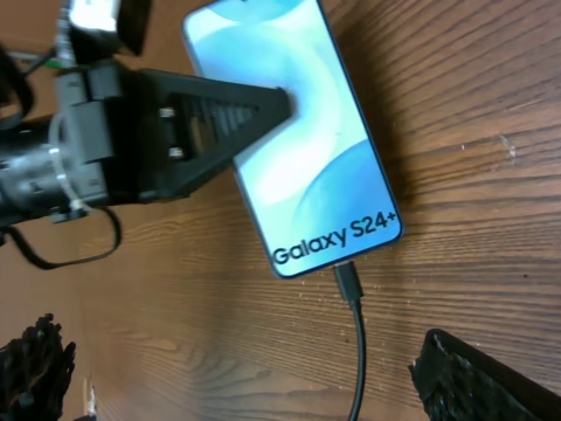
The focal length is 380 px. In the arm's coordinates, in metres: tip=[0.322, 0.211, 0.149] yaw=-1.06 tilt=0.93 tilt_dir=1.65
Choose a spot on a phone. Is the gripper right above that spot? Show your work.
Phone: pixel (260, 42)
Spot straight below the gripper: (489, 261)
Error right in the picture ≈ -0.089 m
Error up in the picture ≈ 0.114 m
Picture right, in the arm's axes = (cos(yaw), sin(yaw)) = (cos(-1.06), sin(-1.06)) = (0.489, -0.872)
Picture up, in the arm's axes = (-sin(yaw), cos(yaw)) = (0.872, 0.489)
Move = error right * picture right + error up * picture up = -0.089 * (0.489, -0.872) + 0.114 * (0.872, 0.489) = (0.056, 0.133) m
Target = tip + move = (0.322, 0.211) + (0.056, 0.133) = (0.378, 0.344) m
Length of the move = sqrt(0.056^2 + 0.133^2) = 0.144 m
Lined up (within 0.02 m)? 0.144 >= 0.02, so no
